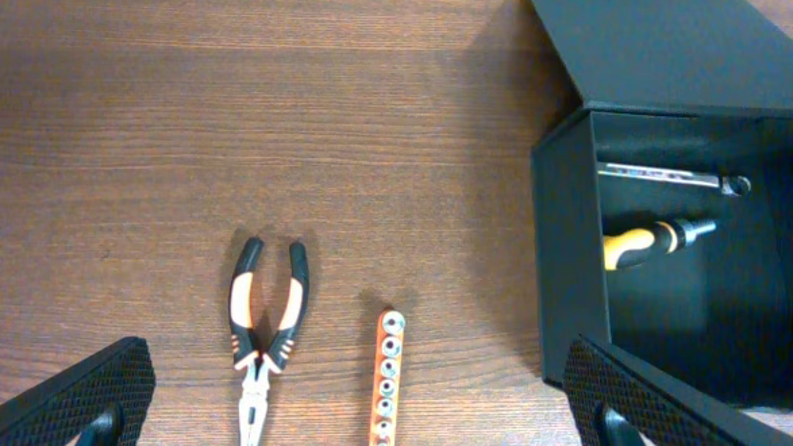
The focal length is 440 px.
Question: After a pan to centre the pliers located at 266,362 that goes twice as far as needed, on which side of centre does the pliers located at 266,362 end up, right or left? Answer in JSON.
Answer: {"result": "right"}

Question: If some code reports x(the pliers located at 266,362) > x(the socket strip located at 392,322) for this photo, which way across the image, left or right, does its x-axis run? Answer in JSON.
Answer: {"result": "left"}

